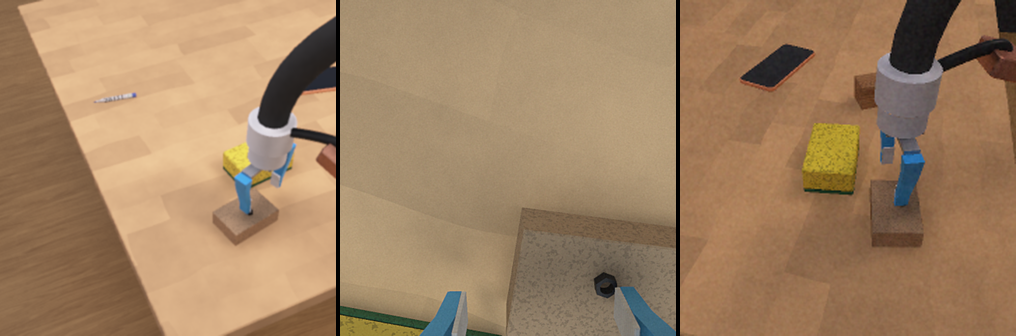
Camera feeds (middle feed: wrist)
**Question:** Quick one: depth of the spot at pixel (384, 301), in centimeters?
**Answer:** 20.6 cm

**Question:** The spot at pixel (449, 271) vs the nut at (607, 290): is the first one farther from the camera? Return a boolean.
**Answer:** true

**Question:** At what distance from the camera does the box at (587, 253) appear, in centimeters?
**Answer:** 16.7 cm

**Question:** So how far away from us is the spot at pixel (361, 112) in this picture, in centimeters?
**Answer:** 17.7 cm

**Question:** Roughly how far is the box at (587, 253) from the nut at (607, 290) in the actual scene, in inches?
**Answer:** 0.8 in

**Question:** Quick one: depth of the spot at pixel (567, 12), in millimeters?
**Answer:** 163 mm

